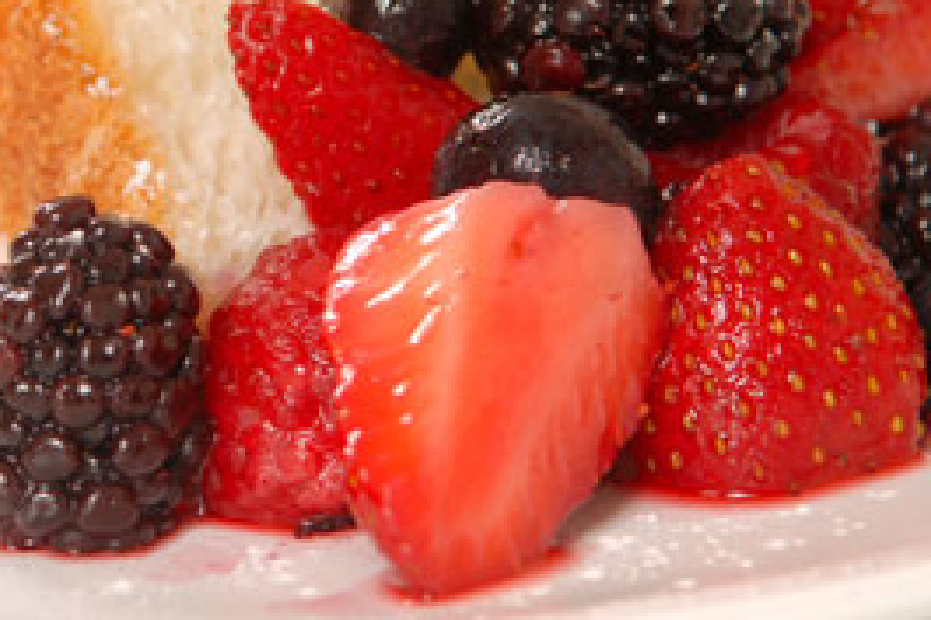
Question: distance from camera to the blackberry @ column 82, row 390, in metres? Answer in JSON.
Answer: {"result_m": 0.32}

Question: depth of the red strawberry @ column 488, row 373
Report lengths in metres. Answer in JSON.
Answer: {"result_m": 0.31}

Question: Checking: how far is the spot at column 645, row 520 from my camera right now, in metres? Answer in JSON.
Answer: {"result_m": 0.32}

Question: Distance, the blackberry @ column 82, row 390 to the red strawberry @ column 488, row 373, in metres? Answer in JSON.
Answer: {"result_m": 0.03}

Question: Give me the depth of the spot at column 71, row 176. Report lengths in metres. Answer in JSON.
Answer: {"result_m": 0.36}

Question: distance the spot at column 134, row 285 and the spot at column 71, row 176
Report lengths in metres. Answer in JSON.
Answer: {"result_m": 0.03}

